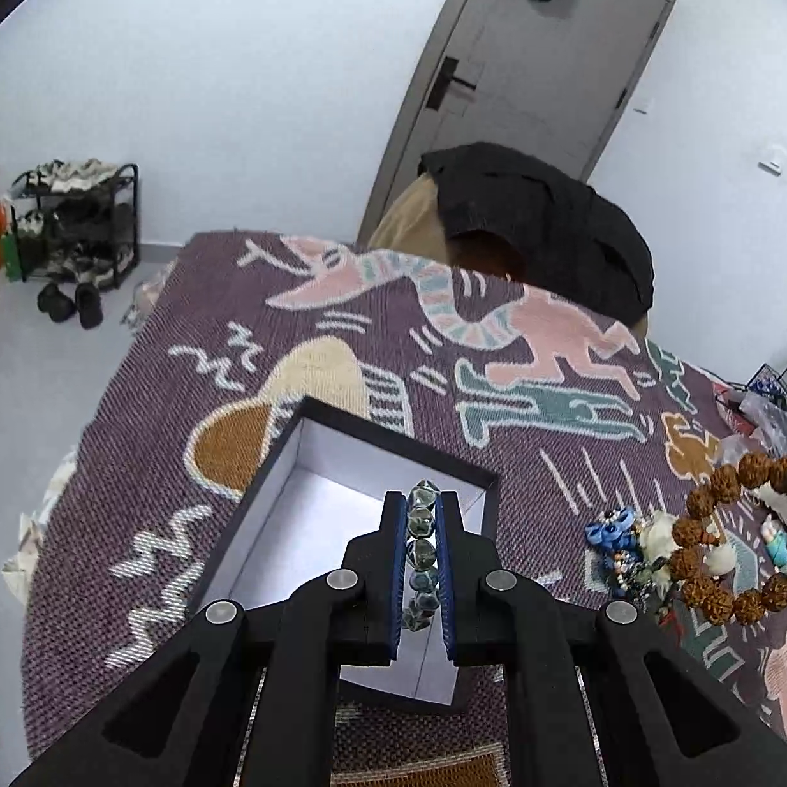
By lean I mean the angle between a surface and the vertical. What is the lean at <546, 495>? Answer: 90°
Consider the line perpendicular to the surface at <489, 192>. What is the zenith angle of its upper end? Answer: 32°
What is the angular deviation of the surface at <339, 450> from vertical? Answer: 3°
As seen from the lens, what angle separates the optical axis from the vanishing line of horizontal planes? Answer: 43°
